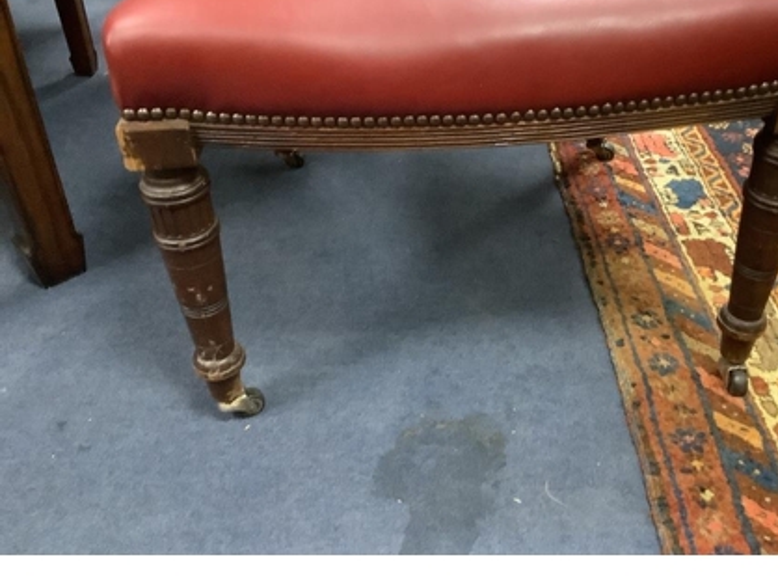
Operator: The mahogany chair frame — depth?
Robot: 103.5 centimetres.
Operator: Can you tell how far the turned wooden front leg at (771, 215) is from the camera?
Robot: 114.0 centimetres.
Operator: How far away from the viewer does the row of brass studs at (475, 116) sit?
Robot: 103.9 centimetres.
